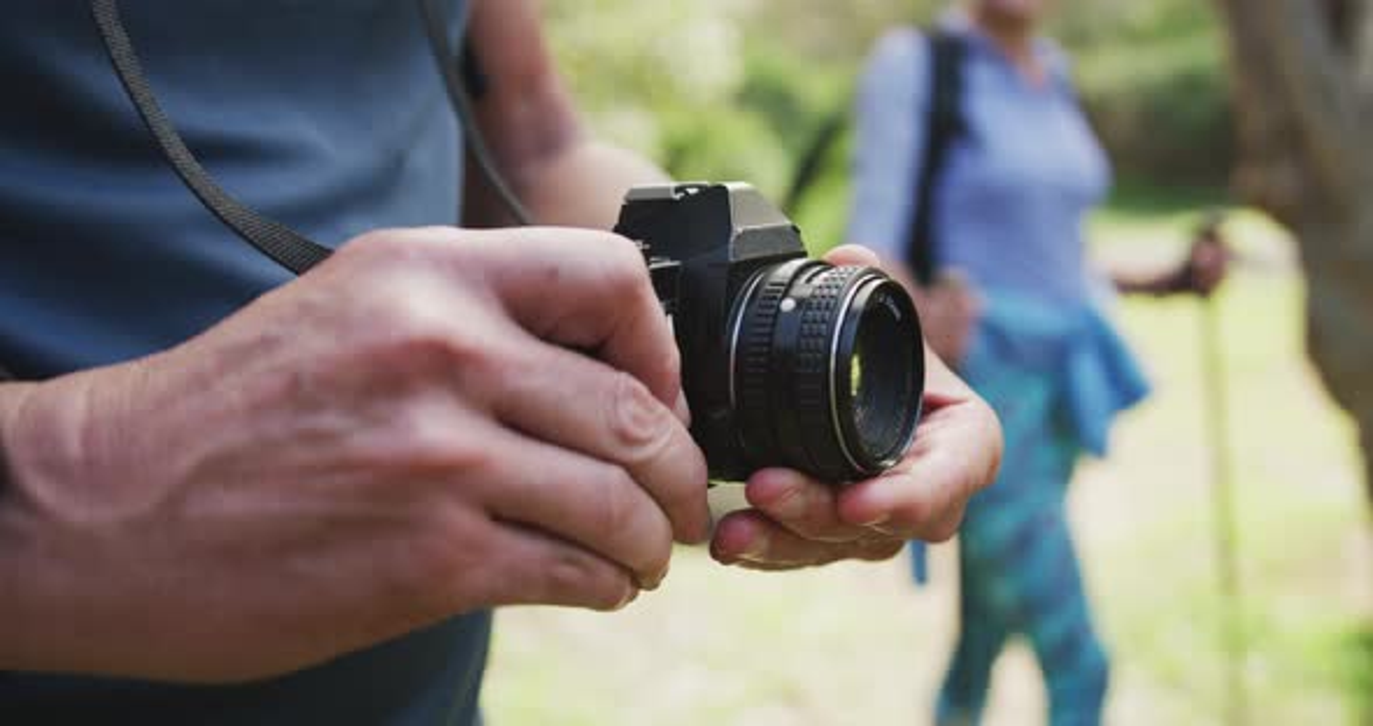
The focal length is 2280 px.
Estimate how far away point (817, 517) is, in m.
0.64
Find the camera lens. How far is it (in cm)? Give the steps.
Pixel: (827, 371)
Opposite edges: (811, 261), (843, 480)
Span in pixels = √((843 - 811)² + (480 - 261)²) = 221 px
True span ≈ 6.3 cm
Depth = focal length · true span / span in pixels = 2280 · 6.3 / 221 = 65.0 cm
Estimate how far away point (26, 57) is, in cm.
61.3
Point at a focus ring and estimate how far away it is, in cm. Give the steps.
Pixel: (820, 366)
Opposite edges: (815, 466), (827, 271)
Span in pixels = √((827 - 815)² + (466 - 271)²) = 195 px
True span ≈ 5.5 cm
Depth = focal length · true span / span in pixels = 2280 · 5.5 / 195 = 64.3 cm
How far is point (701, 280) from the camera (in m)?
0.67
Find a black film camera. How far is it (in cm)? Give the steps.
Pixel: (778, 338)
Opposite edges: (645, 187), (890, 466)
Span in pixels = √((890 - 645)² + (466 - 187)²) = 371 px
True span ≈ 10.8 cm
Depth = focal length · true span / span in pixels = 2280 · 10.8 / 371 = 66.4 cm
